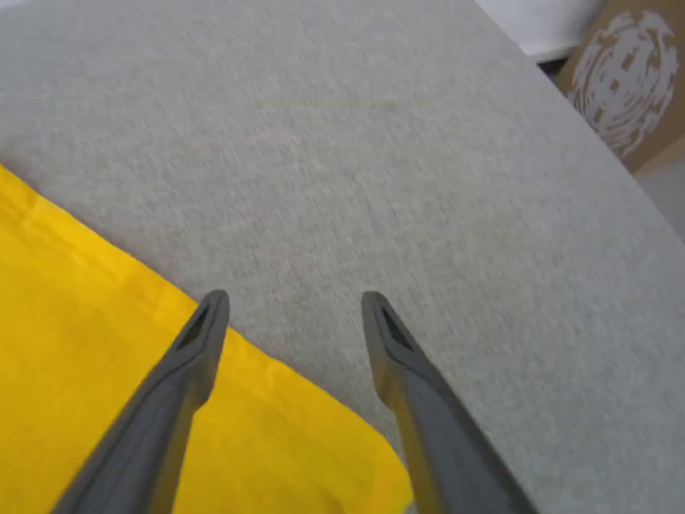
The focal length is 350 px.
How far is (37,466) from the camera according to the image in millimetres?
116

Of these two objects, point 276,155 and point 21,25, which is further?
point 21,25

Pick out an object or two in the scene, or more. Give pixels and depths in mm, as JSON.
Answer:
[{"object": "box", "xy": [640, 79], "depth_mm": 598}]

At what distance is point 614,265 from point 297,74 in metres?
0.212

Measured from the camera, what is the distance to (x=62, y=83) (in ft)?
0.684

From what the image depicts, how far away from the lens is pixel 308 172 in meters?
0.198

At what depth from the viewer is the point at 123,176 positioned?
18.1 centimetres

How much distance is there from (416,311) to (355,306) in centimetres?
2.8

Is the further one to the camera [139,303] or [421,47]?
[421,47]

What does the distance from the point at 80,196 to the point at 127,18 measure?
0.173 m

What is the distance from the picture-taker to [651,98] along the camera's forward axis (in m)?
0.593

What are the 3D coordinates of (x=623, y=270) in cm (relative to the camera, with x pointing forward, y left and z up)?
(19.0, -13.9, -0.7)

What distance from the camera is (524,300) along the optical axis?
0.578 ft

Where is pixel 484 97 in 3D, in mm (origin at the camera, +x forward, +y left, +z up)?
(235, -90, 102)

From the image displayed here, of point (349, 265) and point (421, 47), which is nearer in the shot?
point (349, 265)

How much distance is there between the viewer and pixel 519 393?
6.31 inches

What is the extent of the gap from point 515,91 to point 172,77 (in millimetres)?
224

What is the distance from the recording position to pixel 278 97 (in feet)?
0.728
